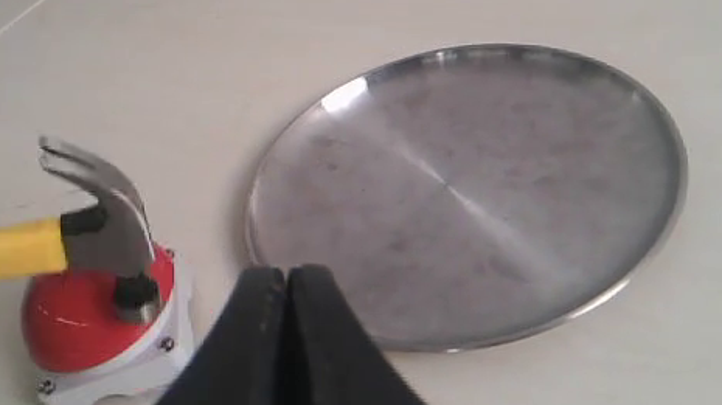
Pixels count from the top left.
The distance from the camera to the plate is 46.5 cm.
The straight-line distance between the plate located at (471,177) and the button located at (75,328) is 24.2 cm.
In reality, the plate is 25.6 cm wide.
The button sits 39.2 cm from the camera.
